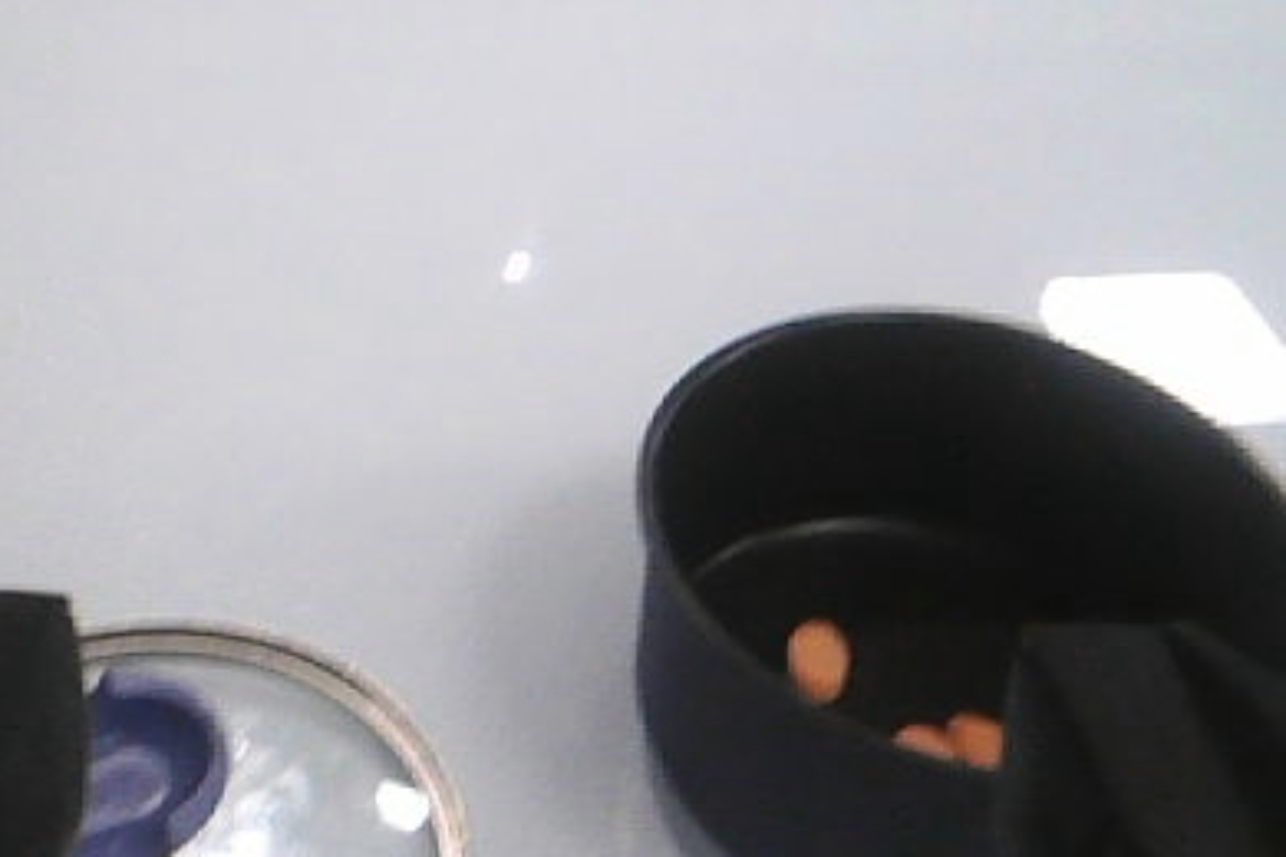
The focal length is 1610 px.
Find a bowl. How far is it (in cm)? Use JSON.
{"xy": [924, 482], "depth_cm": 49.5}
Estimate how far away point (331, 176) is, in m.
0.667
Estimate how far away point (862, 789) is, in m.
0.359
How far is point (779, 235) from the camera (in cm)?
64.9
